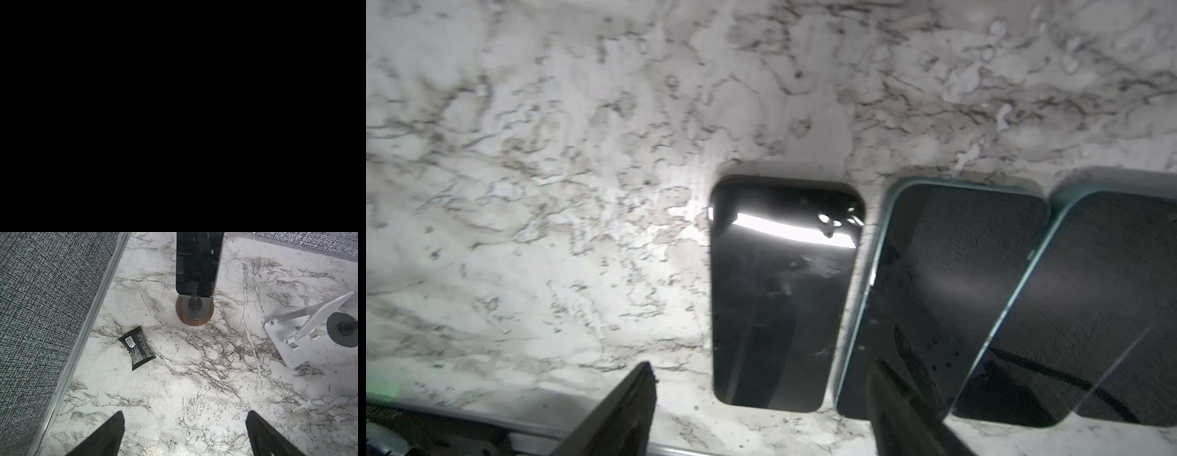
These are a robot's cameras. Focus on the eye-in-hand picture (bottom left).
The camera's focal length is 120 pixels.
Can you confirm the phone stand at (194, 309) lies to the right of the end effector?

Yes.

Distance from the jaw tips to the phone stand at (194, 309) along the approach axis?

About 24.2 centimeters along the axis.

